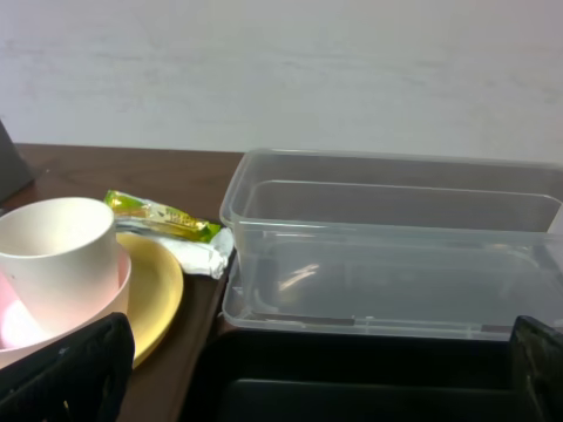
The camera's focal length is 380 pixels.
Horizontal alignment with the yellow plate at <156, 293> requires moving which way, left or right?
left

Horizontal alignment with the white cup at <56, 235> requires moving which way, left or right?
left

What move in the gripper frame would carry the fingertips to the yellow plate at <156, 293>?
132 millimetres left / 121 millimetres down / 182 millimetres forward

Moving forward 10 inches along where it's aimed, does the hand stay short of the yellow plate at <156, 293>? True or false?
false

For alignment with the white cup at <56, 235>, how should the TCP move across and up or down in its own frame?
193 millimetres left / 62 millimetres down

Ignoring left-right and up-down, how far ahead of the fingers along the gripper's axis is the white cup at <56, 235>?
around 173 millimetres

